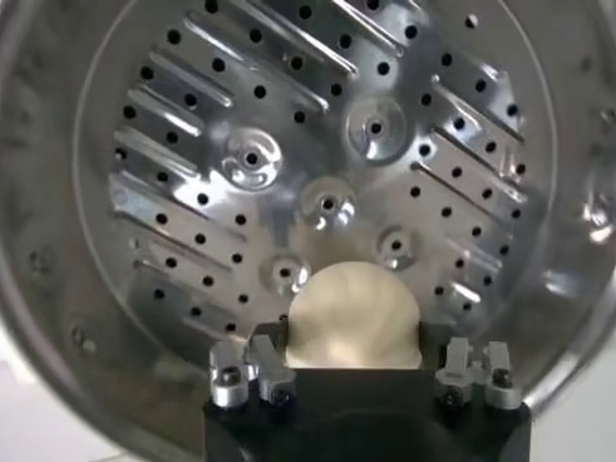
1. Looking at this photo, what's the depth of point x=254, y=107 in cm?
24.6 cm.
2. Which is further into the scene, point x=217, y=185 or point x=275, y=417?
Point x=217, y=185.
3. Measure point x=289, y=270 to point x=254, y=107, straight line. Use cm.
10.1 cm.
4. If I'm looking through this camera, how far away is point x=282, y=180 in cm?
25.3 cm.
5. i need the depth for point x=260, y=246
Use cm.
25.9 cm.
